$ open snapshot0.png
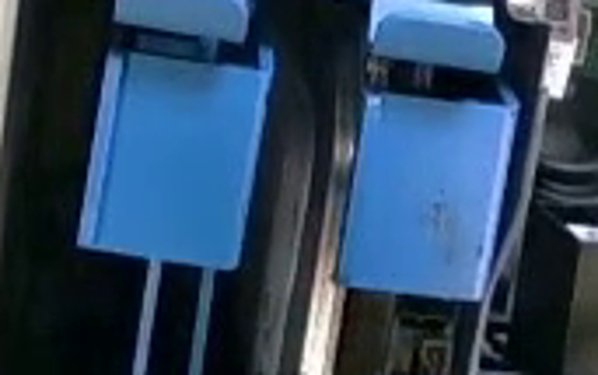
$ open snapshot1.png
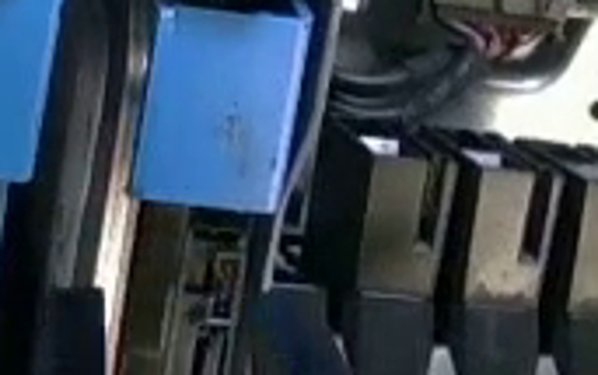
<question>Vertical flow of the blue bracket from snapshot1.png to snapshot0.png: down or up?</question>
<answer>down</answer>
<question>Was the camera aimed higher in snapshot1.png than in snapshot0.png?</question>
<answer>no</answer>
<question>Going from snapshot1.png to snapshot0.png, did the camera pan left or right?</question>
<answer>left</answer>
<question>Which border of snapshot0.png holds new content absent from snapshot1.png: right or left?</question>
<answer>left</answer>
